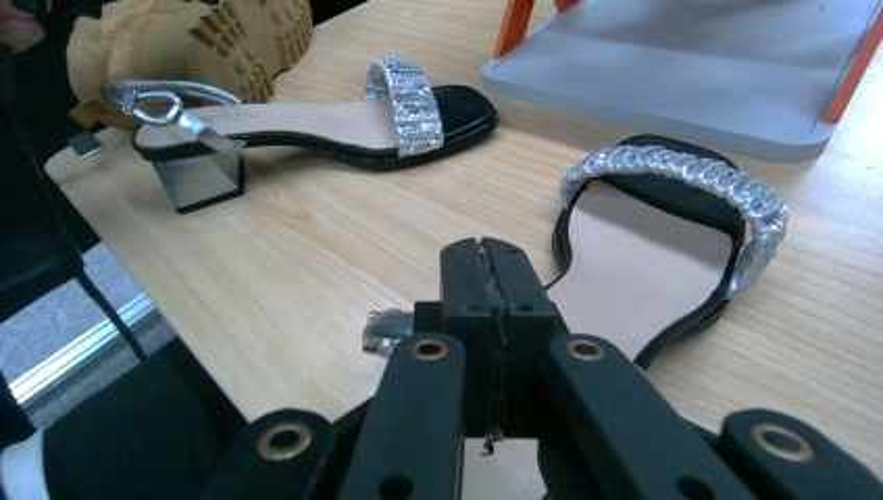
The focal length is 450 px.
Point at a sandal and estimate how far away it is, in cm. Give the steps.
Position in the image: (382, 138)
Endpoints: (134, 147), (495, 118)
Size in pixels = √((495 - 134)² + (147 - 118)²) = 362 px
Real size ≈ 23.6 cm
Distance from the camera = focal length × real size / size in pixels = 450 × 23.6 / 362 = 29.3 cm
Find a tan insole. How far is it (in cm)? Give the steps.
Position in the image: (648, 265)
Endpoints: (573, 252), (698, 304)
Size in pixels = √((698 - 573)² + (304 - 252)²) = 135 px
Real size ≈ 5.6 cm
Distance from the camera = focal length × real size / size in pixels = 450 × 5.6 / 135 = 18.7 cm
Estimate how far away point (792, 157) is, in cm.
25.6
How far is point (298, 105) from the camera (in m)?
0.334
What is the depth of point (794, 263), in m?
0.211
